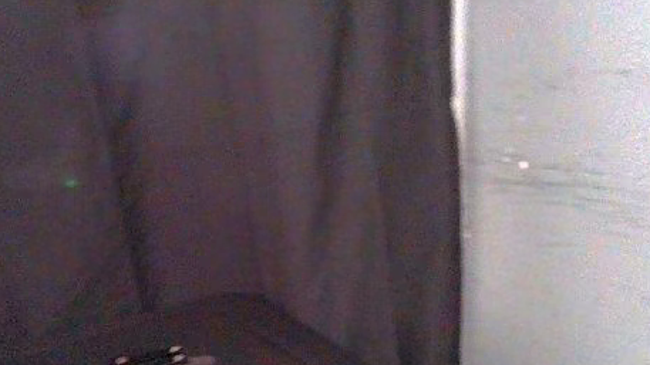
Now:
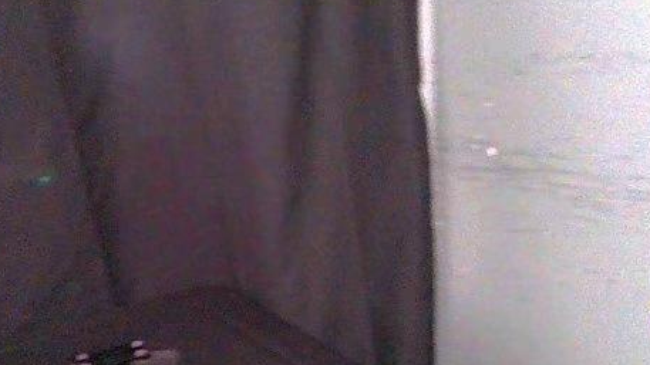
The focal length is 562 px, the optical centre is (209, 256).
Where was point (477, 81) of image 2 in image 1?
[509, 94]
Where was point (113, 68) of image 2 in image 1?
[147, 76]
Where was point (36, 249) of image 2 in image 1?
[67, 252]
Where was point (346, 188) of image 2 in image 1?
[374, 197]
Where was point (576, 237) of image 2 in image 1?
[609, 252]
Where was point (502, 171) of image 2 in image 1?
[534, 184]
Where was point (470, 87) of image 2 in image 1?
[502, 99]
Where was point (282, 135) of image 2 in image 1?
[311, 144]
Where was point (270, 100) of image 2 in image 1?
[301, 109]
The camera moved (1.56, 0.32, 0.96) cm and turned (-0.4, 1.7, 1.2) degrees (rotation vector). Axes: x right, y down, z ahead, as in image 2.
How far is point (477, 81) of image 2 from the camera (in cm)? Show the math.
Match in image 1: (509, 94)
Lens distortion: small
Without the rotation = (509, 94) rotated by (0.4, -1.7, -1.2) degrees = (485, 86)
Parallax in x = 485 - 477 = 8 px, too small to triangulate
Estimated depth ≈ 72.1 cm
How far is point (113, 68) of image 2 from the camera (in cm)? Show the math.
Match in image 1: (147, 76)
Lens distortion: small
Without the rotation = (147, 76) rotated by (0.4, -1.7, -1.2) degrees = (126, 72)
Parallax in x = 126 - 113 = 13 px
Pixels from centre = 126 - 209 = -83 px
Depth = (focal length · move right - pixels from centre · move ahead) / parallax = (562 · 1.56 - (-83) · 0.96) / 13 = (876.72 - (-79.68)) / 13 = 956.4 / 13 = 73.6 cm
